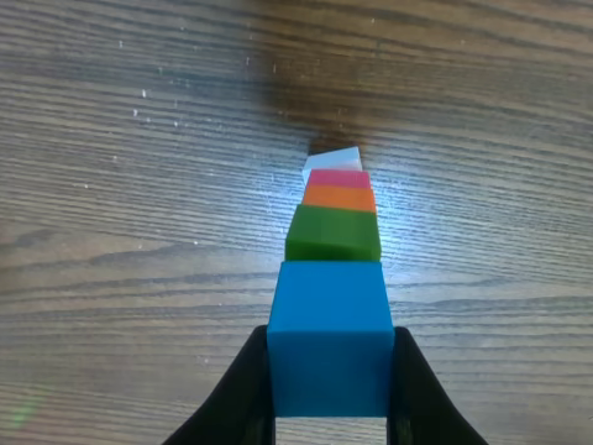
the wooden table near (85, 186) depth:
0.224 m
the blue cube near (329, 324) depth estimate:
0.085 m
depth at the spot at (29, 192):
0.229 m
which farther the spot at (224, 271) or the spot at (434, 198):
the spot at (224, 271)
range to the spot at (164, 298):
0.245 m
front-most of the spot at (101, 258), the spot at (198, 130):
the spot at (198, 130)
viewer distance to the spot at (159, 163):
0.214 m
